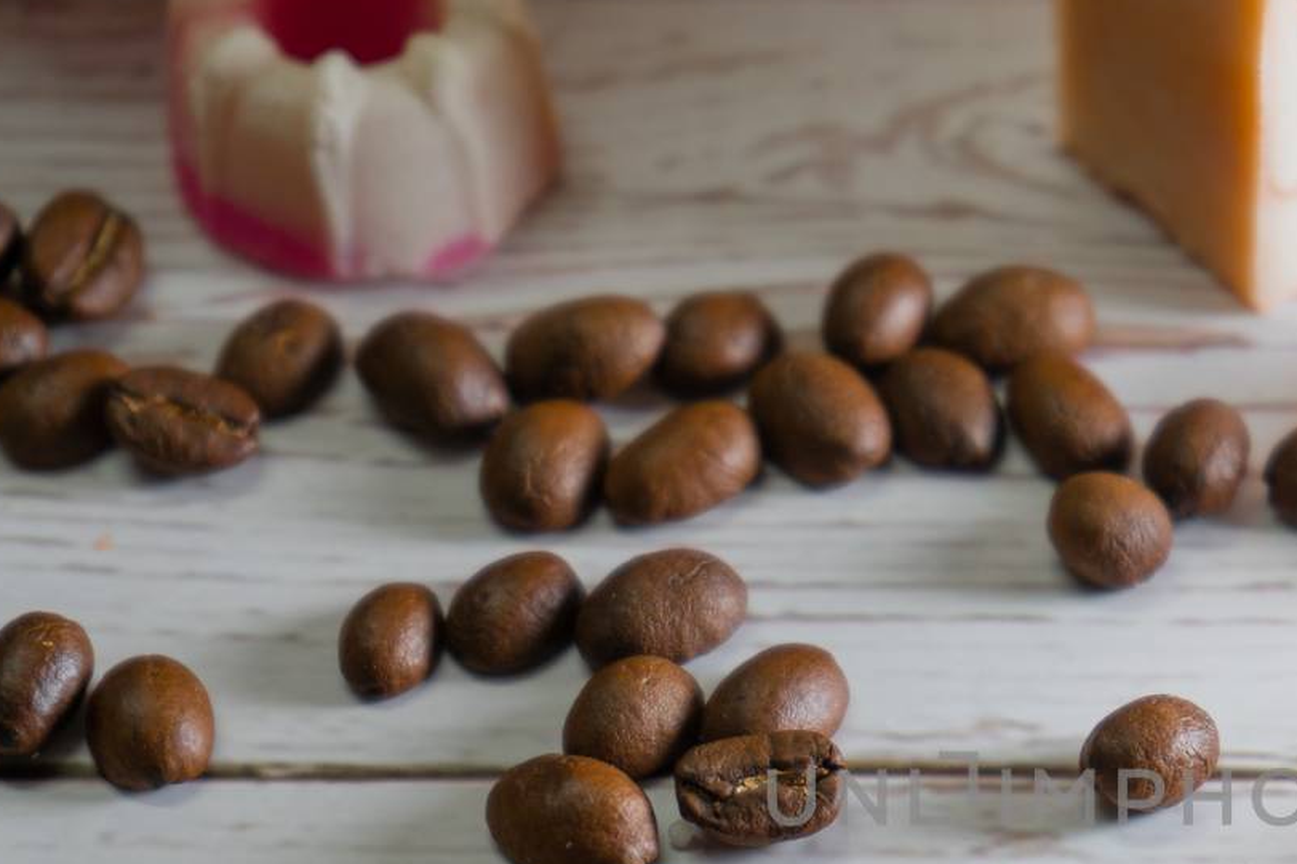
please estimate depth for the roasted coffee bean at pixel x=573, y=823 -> Close to 23.1 centimeters.
